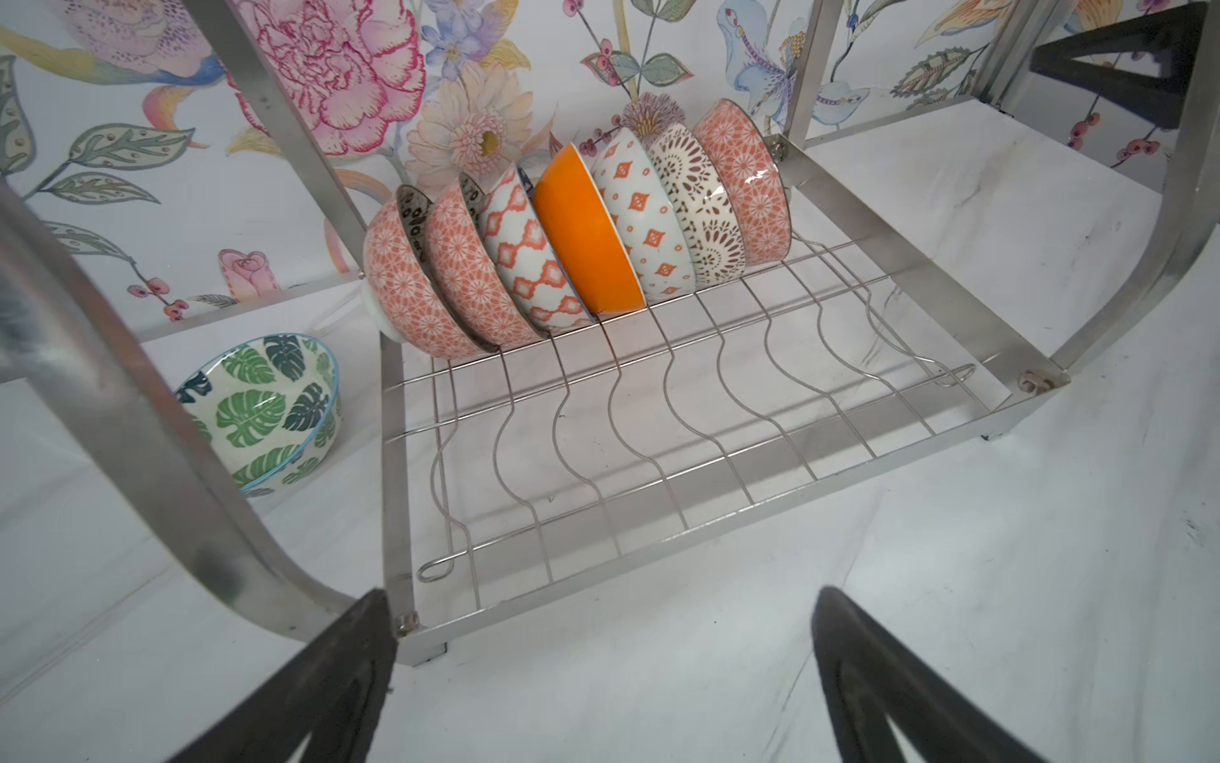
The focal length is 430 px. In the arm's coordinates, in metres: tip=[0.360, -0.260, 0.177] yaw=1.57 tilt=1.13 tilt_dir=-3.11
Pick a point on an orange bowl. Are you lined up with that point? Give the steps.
Orange bowl: pixel (588, 231)
Going straight down, the gripper lands at: (628, 680)
Gap right in the image: about -0.012 m
Gap up in the image: about 0.198 m
Image right, in the arm's axes = (cos(yaw), sin(yaw)) = (cos(1.57), sin(1.57)) = (0.001, 1.000)
Image up, in the arm's axes = (-sin(yaw), cos(yaw)) = (-1.000, 0.001)
Move = gap right * image right + gap up * image up = -0.012 * (0.001, 1.000) + 0.198 * (-1.000, 0.001) = (-0.198, -0.012) m
New position = tip + move = (0.360, -0.260) + (-0.198, -0.012) = (0.162, -0.272) m
Distance to move = sqrt((-0.198)^2 + (-0.012)^2) = 0.198 m
Lined up (within 0.02 m)? 0.198 >= 0.02, so no
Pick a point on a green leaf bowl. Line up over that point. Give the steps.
Green leaf bowl: pixel (264, 410)
Going straight down, the gripper lands at: (628, 680)
Gap right in the image: about -0.276 m
Gap up in the image: about 0.164 m
Image right, in the arm's axes = (cos(yaw), sin(yaw)) = (cos(1.57), sin(1.57)) = (0.001, 1.000)
Image up, in the arm's axes = (-sin(yaw), cos(yaw)) = (-1.000, 0.001)
Move = gap right * image right + gap up * image up = -0.276 * (0.001, 1.000) + 0.164 * (-1.000, 0.001) = (-0.164, -0.276) m
New position = tip + move = (0.360, -0.260) + (-0.164, -0.276) = (0.196, -0.536) m
Distance to move = sqrt((-0.164)^2 + (-0.276)^2) = 0.321 m
Lined up to begin with (within 0.02 m)? 0.321 >= 0.02, so no
